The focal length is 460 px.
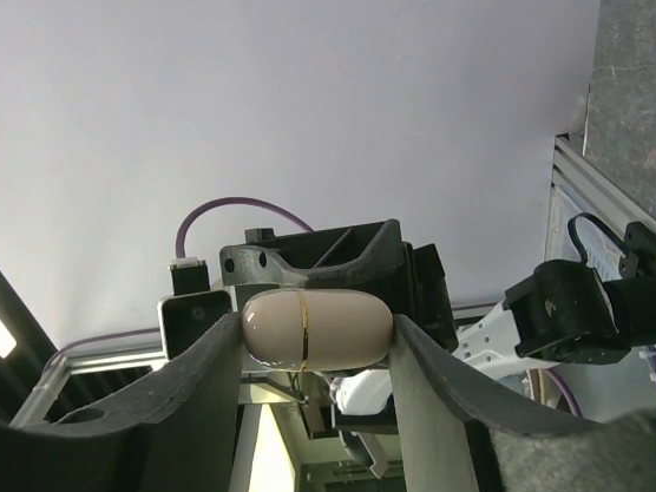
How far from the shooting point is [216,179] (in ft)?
2.274

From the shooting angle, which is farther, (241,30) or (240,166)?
(240,166)

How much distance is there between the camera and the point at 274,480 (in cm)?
450.2

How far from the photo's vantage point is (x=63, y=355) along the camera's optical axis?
34.62 inches

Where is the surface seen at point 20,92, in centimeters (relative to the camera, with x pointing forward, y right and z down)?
(62.4, -41.9, -20.9)

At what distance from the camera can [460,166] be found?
68.0cm

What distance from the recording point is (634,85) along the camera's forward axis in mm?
453

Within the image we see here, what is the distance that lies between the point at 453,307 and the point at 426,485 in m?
0.766

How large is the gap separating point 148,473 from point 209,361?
0.038 metres

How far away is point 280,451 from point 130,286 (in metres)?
4.444

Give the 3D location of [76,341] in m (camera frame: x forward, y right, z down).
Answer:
(0.886, -0.491, 0.186)

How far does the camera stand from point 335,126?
0.649 metres

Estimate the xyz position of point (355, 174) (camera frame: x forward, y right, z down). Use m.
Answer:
(0.688, 0.041, -0.107)

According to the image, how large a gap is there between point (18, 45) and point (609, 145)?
73.2 centimetres

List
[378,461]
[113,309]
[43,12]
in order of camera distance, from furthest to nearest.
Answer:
[113,309] → [378,461] → [43,12]

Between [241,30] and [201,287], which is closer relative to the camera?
[201,287]

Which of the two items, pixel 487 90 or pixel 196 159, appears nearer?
pixel 487 90

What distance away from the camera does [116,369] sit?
889mm

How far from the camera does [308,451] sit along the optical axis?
191.13 inches

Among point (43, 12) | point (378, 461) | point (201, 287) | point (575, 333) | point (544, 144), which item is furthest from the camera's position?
point (378, 461)

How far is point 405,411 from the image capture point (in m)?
0.116

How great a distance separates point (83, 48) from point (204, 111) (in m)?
0.168

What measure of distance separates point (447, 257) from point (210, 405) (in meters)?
0.711
